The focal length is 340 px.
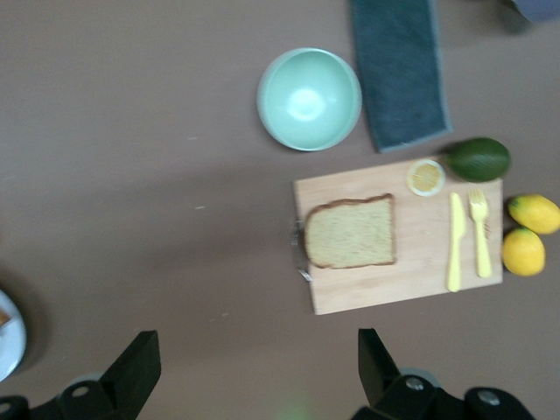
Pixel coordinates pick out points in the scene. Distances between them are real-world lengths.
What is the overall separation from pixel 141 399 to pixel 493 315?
661mm

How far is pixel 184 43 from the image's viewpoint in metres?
0.478

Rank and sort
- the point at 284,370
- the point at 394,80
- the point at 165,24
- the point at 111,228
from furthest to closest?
1. the point at 284,370
2. the point at 111,228
3. the point at 394,80
4. the point at 165,24

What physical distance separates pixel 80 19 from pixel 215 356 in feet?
1.864

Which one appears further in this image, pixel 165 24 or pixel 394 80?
pixel 394 80

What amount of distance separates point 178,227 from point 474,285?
1.692 feet

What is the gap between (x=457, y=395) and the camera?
652mm

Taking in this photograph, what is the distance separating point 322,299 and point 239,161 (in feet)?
0.891

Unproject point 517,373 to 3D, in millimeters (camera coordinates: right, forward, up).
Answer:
(453, 645, -311)

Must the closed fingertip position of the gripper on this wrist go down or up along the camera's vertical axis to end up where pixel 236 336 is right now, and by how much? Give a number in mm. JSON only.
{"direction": "down", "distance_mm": 162}

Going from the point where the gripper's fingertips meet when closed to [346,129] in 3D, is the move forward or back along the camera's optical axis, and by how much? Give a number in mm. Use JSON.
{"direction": "forward", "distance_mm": 310}

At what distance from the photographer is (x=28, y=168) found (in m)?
0.510

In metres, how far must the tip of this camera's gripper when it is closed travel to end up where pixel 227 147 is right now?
0.394

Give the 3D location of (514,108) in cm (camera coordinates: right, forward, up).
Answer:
(36.2, 52.2, 16.1)

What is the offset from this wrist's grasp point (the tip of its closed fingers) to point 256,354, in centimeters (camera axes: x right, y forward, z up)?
(-3.5, 44.5, -19.9)

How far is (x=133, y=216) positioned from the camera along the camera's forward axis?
1.759 ft

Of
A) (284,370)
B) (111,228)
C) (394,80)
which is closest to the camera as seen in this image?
(394,80)

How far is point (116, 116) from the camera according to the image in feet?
1.634

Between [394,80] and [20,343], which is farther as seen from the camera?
[20,343]

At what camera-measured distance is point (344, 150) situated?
0.527 metres

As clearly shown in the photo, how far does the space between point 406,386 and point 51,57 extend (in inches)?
23.10

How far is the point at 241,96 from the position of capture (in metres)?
0.500

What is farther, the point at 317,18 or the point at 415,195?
the point at 415,195

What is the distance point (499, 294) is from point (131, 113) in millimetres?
686

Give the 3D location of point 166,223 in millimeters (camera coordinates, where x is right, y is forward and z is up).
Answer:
(-185, 541, -20)

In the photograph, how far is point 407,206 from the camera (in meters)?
0.546

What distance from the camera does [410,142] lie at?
1.725 feet
